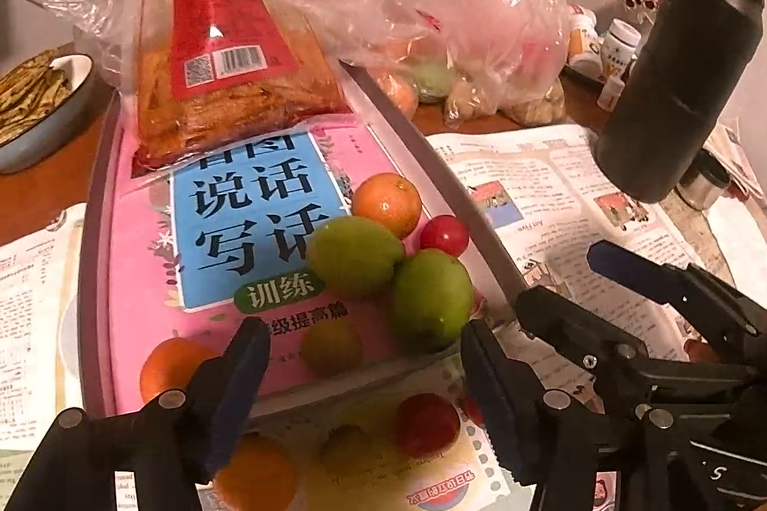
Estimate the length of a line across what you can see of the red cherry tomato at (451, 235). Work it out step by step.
Real size ≈ 2.8 cm
Endpoints: (422, 229), (469, 239)
Size in pixels = √((469 − 422)² + (239 − 229)²) = 48 px
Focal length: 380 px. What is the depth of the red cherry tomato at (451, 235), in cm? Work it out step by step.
Depth = focal length × real size ÷ size in pixels = 380 × 2.8 ÷ 48 = 22.2 cm
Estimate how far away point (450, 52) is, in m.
0.313
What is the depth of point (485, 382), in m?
0.092
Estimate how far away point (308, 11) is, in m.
0.281
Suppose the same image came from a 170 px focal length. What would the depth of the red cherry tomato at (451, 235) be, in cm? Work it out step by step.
Depth = focal length × real size ÷ size in pixels = 170 × 2.8 ÷ 48 = 9.9 cm
